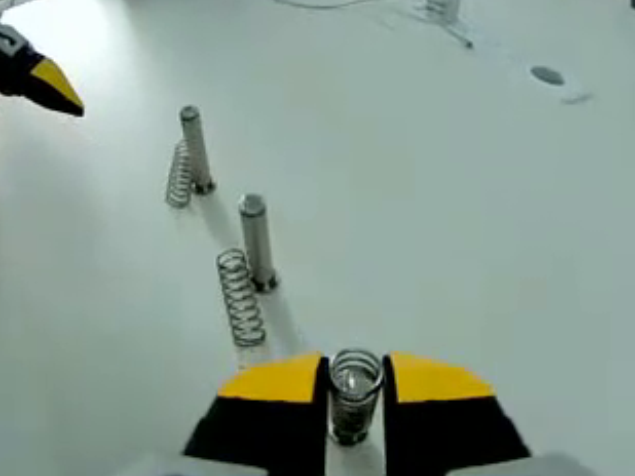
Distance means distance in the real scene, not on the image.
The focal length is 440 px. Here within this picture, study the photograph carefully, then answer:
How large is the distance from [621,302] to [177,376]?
0.24 metres

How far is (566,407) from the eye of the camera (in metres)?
0.17

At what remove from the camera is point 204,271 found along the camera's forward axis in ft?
0.75

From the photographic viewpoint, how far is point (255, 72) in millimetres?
377

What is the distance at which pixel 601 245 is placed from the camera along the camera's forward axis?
0.769ft

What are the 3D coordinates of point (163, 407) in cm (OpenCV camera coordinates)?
(-6.9, 7.8, 17.6)

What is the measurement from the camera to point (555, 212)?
256 mm

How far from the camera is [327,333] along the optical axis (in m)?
0.20

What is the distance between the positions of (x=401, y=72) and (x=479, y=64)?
94 mm

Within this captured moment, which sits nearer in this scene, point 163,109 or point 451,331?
point 451,331

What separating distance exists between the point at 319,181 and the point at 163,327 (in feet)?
0.44

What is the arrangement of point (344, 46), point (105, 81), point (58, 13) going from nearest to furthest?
point (105, 81)
point (344, 46)
point (58, 13)

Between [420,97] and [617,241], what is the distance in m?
0.20

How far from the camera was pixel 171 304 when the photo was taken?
213 mm

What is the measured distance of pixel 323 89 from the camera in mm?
357

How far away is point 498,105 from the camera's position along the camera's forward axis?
34.5 centimetres

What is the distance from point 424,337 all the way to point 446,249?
2.37 inches

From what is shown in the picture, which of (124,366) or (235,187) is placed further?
(235,187)

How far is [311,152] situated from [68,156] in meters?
0.19

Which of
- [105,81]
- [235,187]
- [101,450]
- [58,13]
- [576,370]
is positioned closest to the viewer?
[101,450]

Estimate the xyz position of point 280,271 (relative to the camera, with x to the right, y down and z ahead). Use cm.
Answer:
(-2.0, 1.8, 22.9)

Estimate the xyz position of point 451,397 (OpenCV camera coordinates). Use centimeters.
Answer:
(2.7, 3.5, 8.5)

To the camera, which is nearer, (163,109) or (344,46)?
(163,109)
